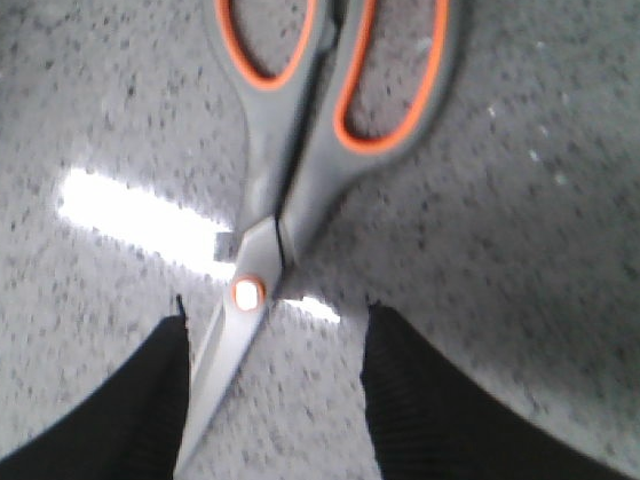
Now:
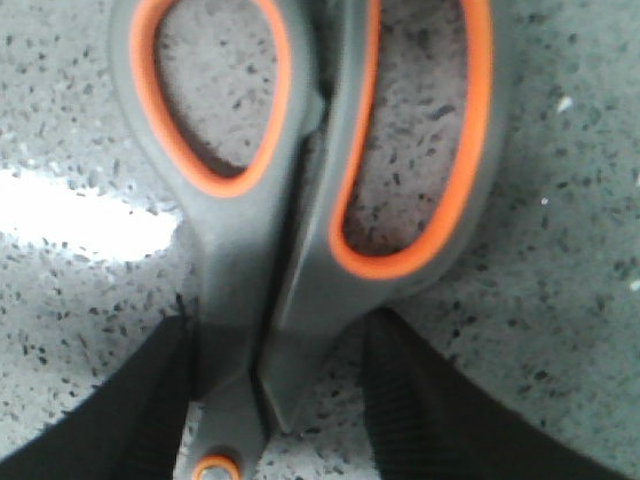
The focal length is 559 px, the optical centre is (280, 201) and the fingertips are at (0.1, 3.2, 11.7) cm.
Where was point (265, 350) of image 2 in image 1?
[286, 202]
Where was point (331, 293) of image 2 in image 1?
[332, 162]
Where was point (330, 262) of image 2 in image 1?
[332, 139]
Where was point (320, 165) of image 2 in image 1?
[331, 71]
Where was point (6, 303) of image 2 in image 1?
[120, 163]
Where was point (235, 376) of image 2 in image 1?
[264, 221]
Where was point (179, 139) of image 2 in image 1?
[241, 52]
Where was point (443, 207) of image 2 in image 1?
[415, 104]
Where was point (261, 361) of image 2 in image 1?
[283, 210]
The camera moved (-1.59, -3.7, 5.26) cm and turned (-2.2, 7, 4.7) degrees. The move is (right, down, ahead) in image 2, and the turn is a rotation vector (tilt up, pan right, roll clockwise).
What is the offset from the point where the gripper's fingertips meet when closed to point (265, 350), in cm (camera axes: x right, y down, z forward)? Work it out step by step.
In image 1: (286, 202)
Lens distortion: small
Without the rotation = (286, 202) rotated by (2.2, -7, -4.7) degrees = (217, 183)
Disparity in y = 183 − 350 = -167 px
Pixels from centre = 183 − 201 = -18 px
Depth = (focal length × move down − pixels from centre × move ahead) ÷ disparity = (559 × (-3.7) − (-18) × 5.26) ÷ (-167) = (-2068.3 − (-94.68)) ÷ (-167) = -1973.62 ÷ (-167) = 11.8 cm
Right of the camera = (x − centre x) × depth ÷ focal length = (265 − 280) × 11.8 ÷ 559 = -0.3 cm
Down from the camera = (y − centre y) × depth ÷ focal length = (350 − 201) × 11.8 ÷ 559 = 3.1 cm
Offset = (right, down, depth) − fingertips = (-0.3, 3.1, 11.8) − (0.1, 3.2, 11.7) = (-0.4, -0.1, 0.1) cm
If I closed now, would that point be between the fingertips? yes
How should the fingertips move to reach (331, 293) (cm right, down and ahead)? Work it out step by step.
In image 1: (332, 162)
Lens distortion: small
Without the rotation = (332, 162) rotated by (2.2, -7, -4.7) degrees = (259, 139)
Disparity in y = 139 − 293 = -154 px
Pixels from centre = 139 − 201 = -62 px
Depth = (focal length × move down − pixels from centre × move ahead) ÷ disparity = (559 × (-3.7) − (-62) × 5.26) ÷ (-154) = (-2068.3 − (-326.12)) ÷ (-154) = -1742.18 ÷ (-154) = 11.3 cm
Right of the camera = (x − centre x) × depth ÷ focal length = (331 − 280) × 11.3 ÷ 559 = 1.0 cm
Down from the camera = (y − centre y) × depth ÷ focal length = (293 − 201) × 11.3 ÷ 559 = 1.9 cm
Offset = (right, down, depth) − fingertips = (1.0, 1.9, 11.3) − (0.1, 3.2, 11.7) = (0.9, -1.3, -0.4) cm
If I closed now, would that point be between the fingertips? maybe
